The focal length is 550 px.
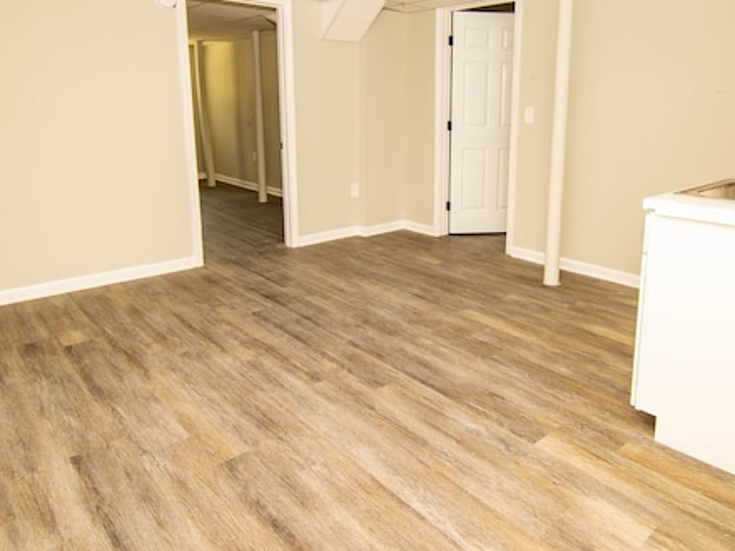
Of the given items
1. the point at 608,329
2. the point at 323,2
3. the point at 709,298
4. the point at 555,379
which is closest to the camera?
the point at 709,298

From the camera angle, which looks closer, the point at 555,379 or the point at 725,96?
the point at 555,379

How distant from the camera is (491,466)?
2101 mm

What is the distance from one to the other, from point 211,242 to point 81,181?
5.16ft

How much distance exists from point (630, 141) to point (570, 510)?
2.99 metres

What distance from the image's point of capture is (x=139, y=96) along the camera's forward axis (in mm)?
4115

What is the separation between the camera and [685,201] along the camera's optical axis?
77.3 inches

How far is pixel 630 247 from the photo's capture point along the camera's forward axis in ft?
13.2

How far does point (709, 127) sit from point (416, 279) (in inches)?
90.8

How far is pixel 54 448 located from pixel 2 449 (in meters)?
0.20

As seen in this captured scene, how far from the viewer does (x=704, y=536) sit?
5.68 feet

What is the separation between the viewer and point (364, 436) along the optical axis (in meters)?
2.32

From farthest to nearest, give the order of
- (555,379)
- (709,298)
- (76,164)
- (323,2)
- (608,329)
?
(323,2) → (76,164) → (608,329) → (555,379) → (709,298)

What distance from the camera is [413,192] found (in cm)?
582

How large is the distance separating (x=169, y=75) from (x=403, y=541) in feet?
12.3

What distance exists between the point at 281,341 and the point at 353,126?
289cm

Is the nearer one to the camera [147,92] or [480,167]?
[147,92]

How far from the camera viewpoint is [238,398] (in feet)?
8.65

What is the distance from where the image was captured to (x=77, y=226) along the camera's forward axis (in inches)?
160

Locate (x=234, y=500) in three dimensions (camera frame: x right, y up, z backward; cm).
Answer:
(-45, -77, -199)

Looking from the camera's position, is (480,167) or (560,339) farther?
(480,167)

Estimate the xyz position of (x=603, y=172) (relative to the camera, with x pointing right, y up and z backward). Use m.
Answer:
(1.85, 0.80, -4.11)

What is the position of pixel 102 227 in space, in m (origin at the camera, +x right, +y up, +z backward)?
(-1.93, 0.36, -4.17)
